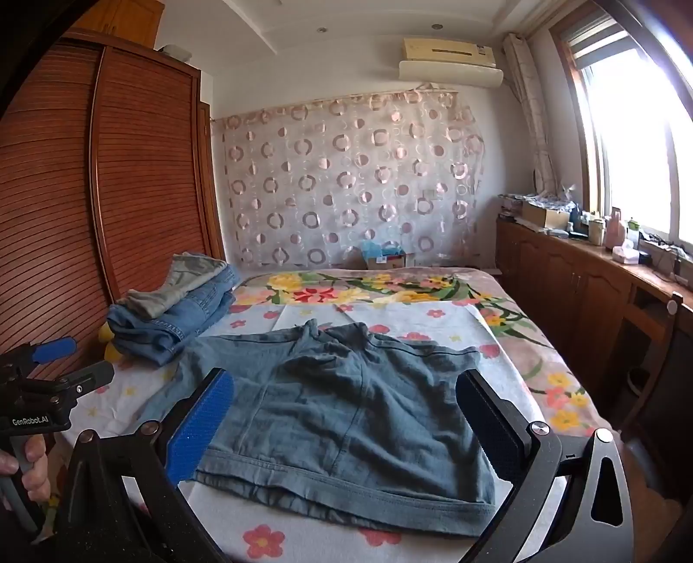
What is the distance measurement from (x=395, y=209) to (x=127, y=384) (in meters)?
2.07

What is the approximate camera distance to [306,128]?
1871 millimetres

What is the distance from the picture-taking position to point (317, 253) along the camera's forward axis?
2.22 meters

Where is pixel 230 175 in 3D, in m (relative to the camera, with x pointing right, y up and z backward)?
(-0.995, 1.096, -2.085)

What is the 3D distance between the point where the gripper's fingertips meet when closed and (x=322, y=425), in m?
0.09

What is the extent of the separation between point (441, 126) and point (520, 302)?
145.5cm

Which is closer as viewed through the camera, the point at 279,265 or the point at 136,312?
the point at 136,312

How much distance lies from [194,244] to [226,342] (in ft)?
3.79

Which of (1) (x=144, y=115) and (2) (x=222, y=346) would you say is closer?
(2) (x=222, y=346)

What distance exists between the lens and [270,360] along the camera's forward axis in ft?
0.95

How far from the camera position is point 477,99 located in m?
1.57

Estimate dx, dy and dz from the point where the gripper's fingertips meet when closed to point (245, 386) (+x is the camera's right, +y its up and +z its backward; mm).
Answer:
(-94, -46, -111)

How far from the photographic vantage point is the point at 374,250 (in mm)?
2066

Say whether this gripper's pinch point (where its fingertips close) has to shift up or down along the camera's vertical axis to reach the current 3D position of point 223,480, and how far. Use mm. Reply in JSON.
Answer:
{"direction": "down", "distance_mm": 84}

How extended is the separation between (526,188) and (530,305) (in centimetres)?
103.4

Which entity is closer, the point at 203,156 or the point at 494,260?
the point at 203,156

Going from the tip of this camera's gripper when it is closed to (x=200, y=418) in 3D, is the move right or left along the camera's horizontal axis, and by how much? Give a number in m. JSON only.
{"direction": "left", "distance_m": 0.051}

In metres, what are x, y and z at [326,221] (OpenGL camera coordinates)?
(-0.134, 0.624, -2.125)

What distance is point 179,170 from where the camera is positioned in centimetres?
107.5

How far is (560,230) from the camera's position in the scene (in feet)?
4.01

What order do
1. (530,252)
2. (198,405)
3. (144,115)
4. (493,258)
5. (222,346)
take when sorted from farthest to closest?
(493,258) → (530,252) → (144,115) → (222,346) → (198,405)

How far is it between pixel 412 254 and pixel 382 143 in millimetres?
917

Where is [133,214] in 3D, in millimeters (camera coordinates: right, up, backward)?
(-842, 345, -820)

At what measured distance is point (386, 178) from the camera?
1.95m

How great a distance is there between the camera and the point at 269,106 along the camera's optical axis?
1.84 m

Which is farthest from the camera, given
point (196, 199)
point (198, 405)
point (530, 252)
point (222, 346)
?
point (530, 252)

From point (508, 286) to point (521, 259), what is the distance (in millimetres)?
279
